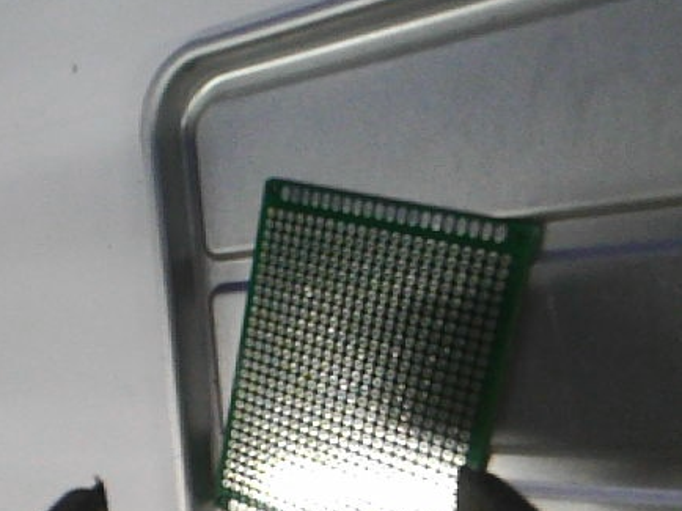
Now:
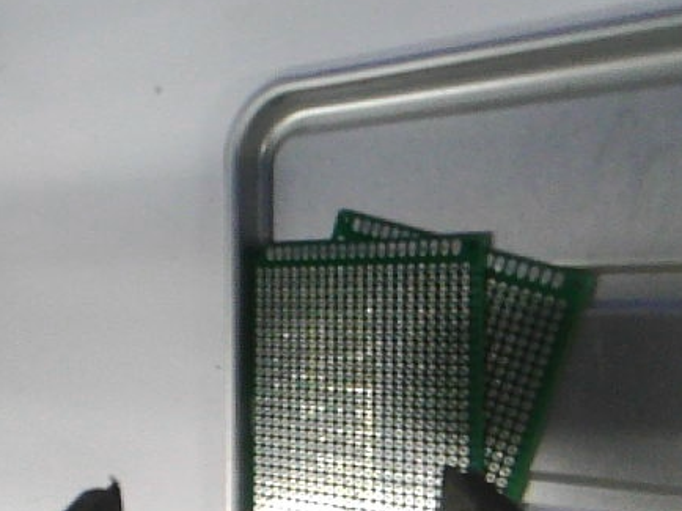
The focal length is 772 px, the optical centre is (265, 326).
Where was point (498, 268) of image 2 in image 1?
[436, 226]
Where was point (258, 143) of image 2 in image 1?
[178, 116]
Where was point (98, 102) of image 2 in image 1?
[17, 88]
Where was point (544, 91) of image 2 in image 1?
[469, 24]
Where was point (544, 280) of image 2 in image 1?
[486, 235]
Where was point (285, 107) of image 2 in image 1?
[199, 74]
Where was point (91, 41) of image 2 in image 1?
[4, 22]
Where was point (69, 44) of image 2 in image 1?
out of view
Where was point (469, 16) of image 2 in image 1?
out of view
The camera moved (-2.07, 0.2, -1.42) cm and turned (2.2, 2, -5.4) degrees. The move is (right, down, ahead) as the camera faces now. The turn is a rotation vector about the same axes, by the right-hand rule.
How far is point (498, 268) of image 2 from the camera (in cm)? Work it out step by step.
In image 1: (436, 226)
Lens distortion: small
Without the rotation = (436, 226) rotated by (-2.2, -2, 5.4) degrees = (415, 272)
Shift in x = 415 − 498 = -83 px
Pixels from centre = 415 − 265 = 150 px
Depth = (focal length × move right − pixels from centre × move ahead) ÷ shift = (772 × (-2.07) − 150 × (-1.42)) ÷ (-83) = (-1598.04 − (-213)) ÷ (-83) = -1385.04 ÷ (-83) = 16.7 cm
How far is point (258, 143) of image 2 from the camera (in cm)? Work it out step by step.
In image 1: (178, 116)
Lens distortion: small
Without the rotation = (178, 116) rotated by (-2.2, -2, 5.4) degrees = (170, 138)
Shift in x = 170 − 258 = -88 px
Pixels from centre = 170 − 265 = -95 px
Depth = (focal length × move right − pixels from centre × move ahead) ÷ shift = (772 × (-2.07) − (-95) × (-1.42)) ÷ (-88) = (-1598.04 − 134.9) ÷ (-88) = -1732.94 ÷ (-88) = 19.7 cm
